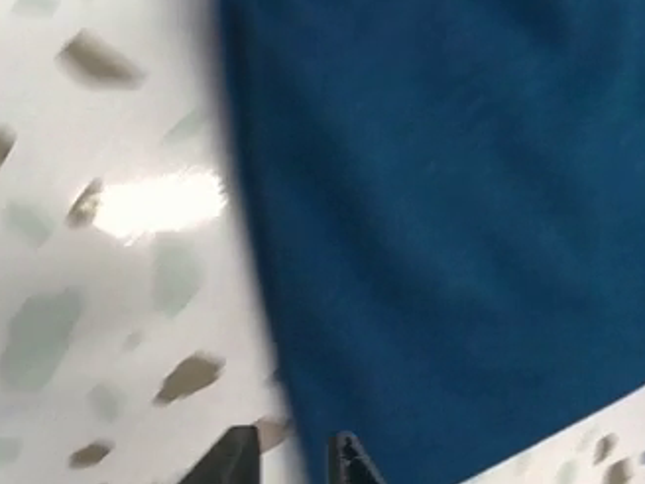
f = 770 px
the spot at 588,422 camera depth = 0.292 meters
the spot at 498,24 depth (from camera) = 0.212 meters
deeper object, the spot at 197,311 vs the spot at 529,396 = the spot at 529,396
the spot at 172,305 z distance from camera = 0.195 meters
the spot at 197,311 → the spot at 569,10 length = 0.134 meters
